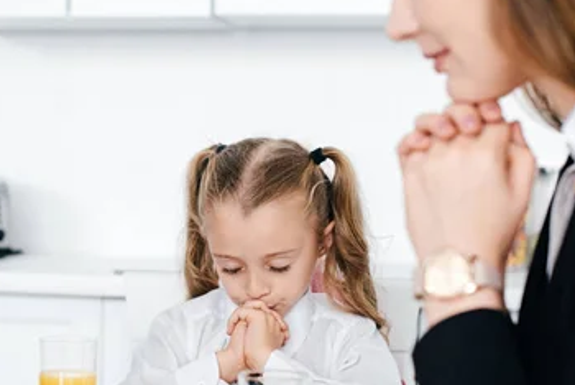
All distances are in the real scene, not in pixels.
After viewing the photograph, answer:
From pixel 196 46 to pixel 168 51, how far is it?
0.08m

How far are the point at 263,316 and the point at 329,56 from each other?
1536 mm

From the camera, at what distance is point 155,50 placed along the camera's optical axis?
11.3 feet

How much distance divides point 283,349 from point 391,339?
51 cm

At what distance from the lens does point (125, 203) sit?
3.46 metres

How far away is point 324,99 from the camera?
337 cm

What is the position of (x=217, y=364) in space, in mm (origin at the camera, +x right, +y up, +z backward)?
(-112, -277, -1917)

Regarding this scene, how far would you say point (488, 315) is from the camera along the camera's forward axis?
3.27 ft

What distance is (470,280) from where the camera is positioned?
102 cm

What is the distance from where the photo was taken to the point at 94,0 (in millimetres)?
3123

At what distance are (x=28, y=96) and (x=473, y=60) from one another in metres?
2.63

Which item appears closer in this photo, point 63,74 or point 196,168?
point 196,168

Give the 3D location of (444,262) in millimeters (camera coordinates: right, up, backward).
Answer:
(135, -60, -1036)

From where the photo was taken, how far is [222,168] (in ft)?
6.99

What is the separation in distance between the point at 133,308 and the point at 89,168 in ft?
2.82

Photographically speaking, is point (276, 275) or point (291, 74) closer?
point (276, 275)

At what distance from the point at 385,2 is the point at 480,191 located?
1.98 m

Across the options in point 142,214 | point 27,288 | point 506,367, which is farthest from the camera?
point 142,214

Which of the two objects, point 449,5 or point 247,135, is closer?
point 449,5

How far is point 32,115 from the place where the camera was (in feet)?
11.5

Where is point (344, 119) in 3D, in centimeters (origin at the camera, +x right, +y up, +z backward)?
(16, 20, -336)

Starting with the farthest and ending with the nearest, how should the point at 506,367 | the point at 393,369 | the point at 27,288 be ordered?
the point at 27,288 → the point at 393,369 → the point at 506,367

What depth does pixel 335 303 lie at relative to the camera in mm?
2206
